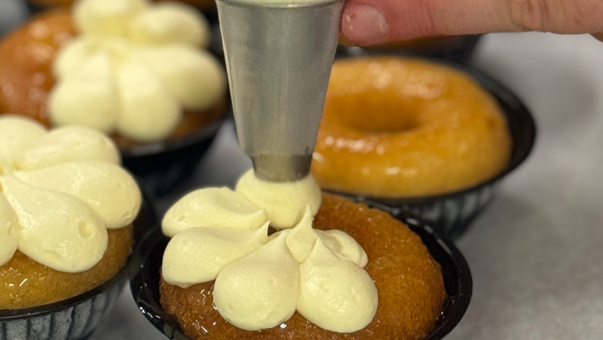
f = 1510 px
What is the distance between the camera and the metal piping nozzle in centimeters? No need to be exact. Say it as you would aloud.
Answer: Thirty-five centimetres
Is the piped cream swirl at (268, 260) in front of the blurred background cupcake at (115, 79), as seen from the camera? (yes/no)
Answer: Yes
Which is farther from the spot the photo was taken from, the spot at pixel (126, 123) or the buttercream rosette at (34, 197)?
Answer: The spot at pixel (126, 123)
